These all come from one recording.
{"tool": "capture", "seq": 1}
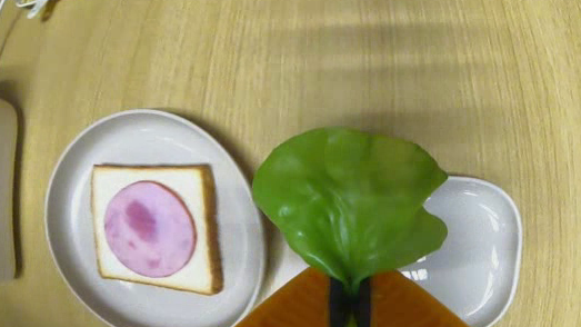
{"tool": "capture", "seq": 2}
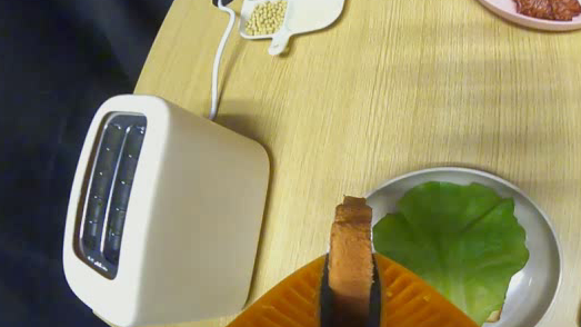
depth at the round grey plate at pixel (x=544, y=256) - 236 mm.
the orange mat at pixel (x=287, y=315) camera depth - 107 mm.
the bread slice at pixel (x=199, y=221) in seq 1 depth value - 254 mm.
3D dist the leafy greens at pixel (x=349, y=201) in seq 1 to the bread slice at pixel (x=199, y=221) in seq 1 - 152 mm.
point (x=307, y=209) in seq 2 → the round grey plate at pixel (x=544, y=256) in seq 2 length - 230 mm.
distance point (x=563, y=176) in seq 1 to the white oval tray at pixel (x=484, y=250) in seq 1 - 95 mm.
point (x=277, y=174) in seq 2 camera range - 397 mm.
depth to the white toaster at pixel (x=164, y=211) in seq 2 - 269 mm.
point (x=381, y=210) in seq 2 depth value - 315 mm.
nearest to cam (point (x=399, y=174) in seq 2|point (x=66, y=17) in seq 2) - Point (x=399, y=174) in seq 2.
